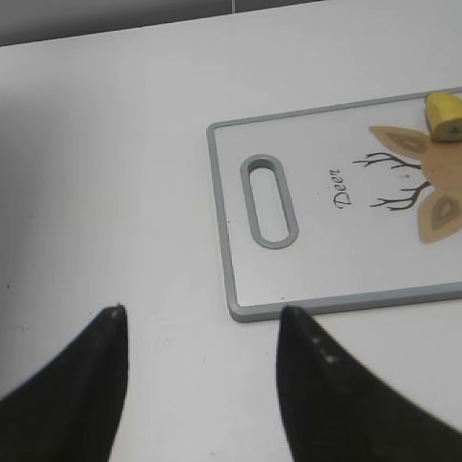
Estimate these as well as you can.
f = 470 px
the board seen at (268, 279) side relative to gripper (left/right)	right
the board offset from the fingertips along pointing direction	22.9 cm
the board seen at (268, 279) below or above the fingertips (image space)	above
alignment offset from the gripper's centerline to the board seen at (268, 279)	right by 5.6 cm; down by 10.5 cm
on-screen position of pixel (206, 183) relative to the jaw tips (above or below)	above
